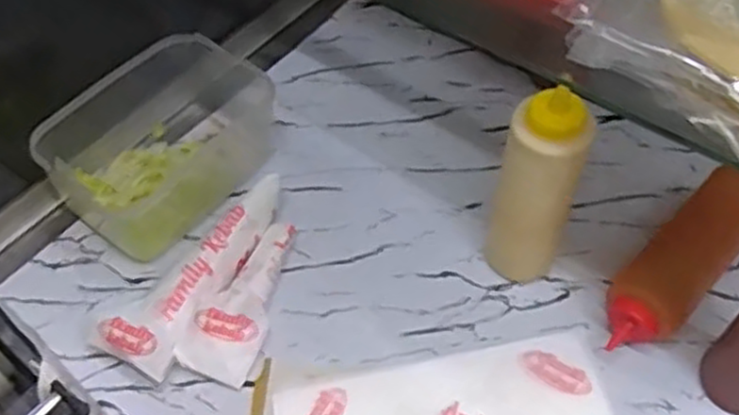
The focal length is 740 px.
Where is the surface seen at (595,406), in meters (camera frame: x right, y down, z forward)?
(0.169, 0.149, 0.558)

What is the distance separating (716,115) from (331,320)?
1.136ft

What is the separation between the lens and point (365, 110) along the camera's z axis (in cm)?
74.8

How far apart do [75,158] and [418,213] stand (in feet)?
1.043

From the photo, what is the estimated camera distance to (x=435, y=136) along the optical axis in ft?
2.395

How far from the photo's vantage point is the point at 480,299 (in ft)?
2.042

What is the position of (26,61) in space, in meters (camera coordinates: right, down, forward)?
(-0.389, -0.165, 0.845)

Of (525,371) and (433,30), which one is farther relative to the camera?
(433,30)

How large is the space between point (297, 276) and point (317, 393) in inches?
4.19

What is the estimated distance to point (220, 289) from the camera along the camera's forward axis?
60.4cm

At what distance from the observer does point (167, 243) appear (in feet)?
2.135

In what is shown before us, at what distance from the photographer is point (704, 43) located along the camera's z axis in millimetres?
370

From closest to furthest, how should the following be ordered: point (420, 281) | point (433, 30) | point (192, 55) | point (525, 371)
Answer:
point (525, 371), point (420, 281), point (192, 55), point (433, 30)

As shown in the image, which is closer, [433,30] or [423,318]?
[423,318]

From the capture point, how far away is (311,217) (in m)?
0.670

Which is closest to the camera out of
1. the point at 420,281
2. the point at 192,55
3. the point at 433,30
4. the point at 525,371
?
the point at 525,371

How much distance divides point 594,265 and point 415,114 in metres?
0.231

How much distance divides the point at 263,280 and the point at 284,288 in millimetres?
20

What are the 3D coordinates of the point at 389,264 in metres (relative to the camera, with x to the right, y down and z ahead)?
(0.018, 0.049, 0.646)

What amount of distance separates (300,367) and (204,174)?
0.634ft

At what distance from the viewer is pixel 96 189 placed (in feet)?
2.203

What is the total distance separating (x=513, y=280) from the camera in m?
0.630

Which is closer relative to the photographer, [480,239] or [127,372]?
[127,372]
